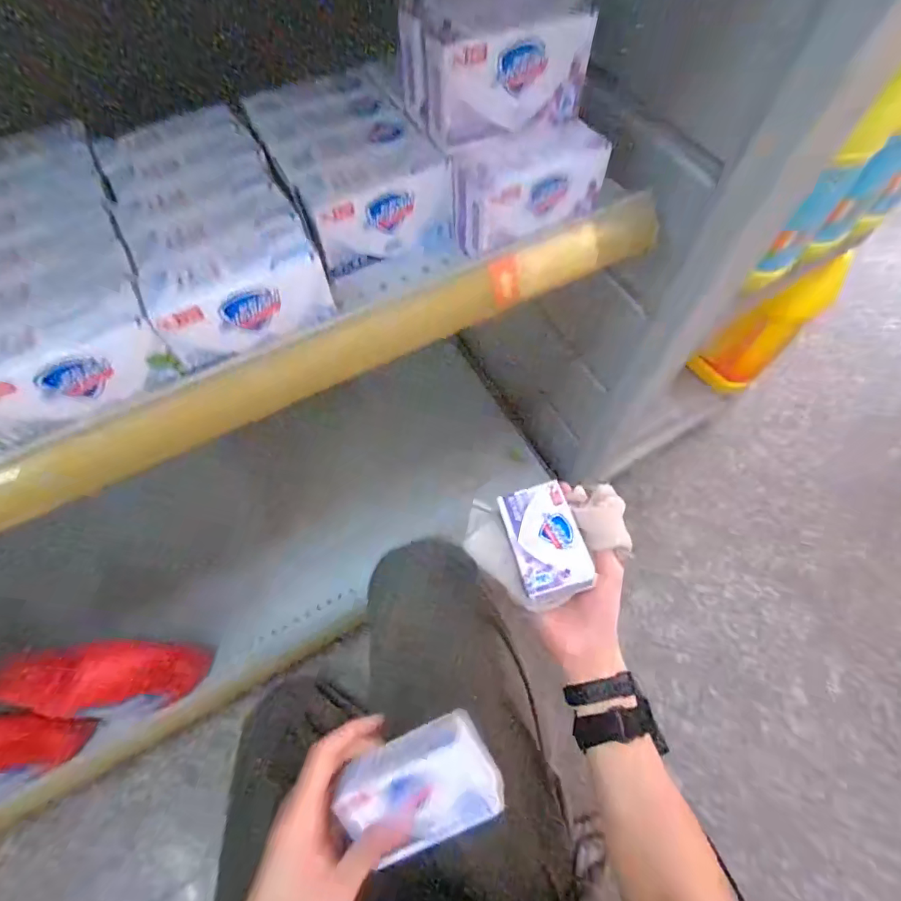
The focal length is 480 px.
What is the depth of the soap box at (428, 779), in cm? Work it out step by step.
Endpoints: (341, 827), (491, 756)
Real span: about 11.7 cm
Span in the image = sqrt((491 - 341)^2 + (827 - 756)^2) = 166 px
Distance = focal length * real span / span in the image = 480 * 11.7 / 166 = 33.8 cm
